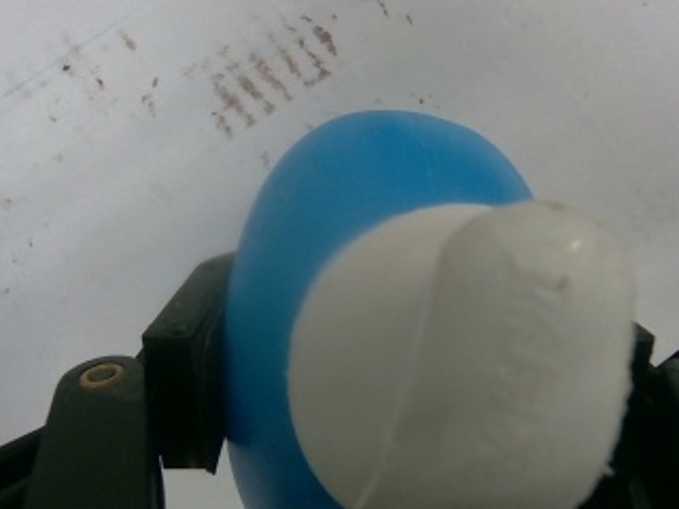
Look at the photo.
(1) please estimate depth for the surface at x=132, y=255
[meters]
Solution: 0.220
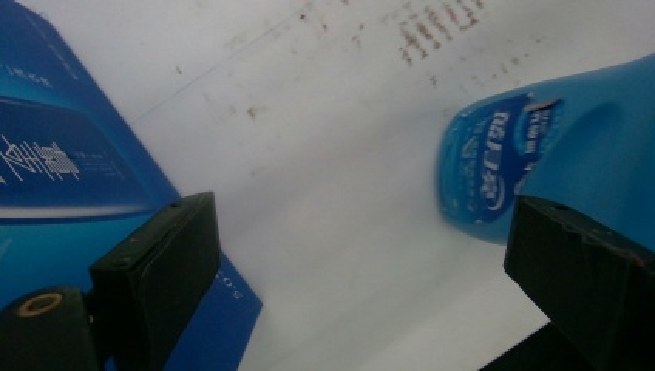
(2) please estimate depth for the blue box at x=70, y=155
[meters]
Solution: 0.149
